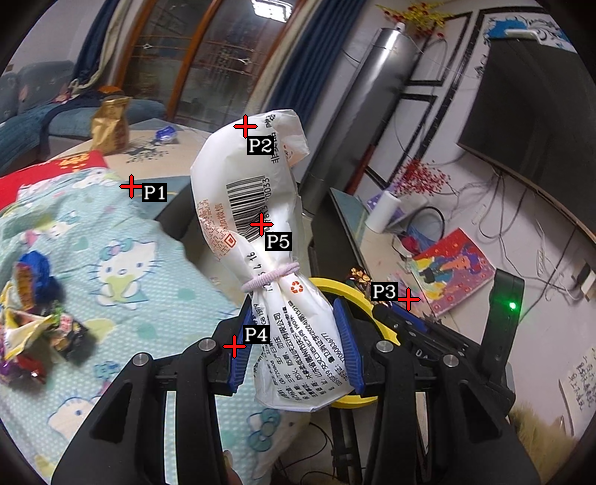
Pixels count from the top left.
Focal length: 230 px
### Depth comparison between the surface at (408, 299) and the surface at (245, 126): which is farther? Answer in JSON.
{"answer": "surface at (408, 299)"}

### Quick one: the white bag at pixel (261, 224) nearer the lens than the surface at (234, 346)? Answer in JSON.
{"answer": false}

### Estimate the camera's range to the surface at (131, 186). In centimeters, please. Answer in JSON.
{"answer_cm": 58.1}

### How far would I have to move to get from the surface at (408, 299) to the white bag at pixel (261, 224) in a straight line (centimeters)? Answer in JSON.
{"answer_cm": 69.1}

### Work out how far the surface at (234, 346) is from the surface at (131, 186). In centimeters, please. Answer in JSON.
{"answer_cm": 75.4}

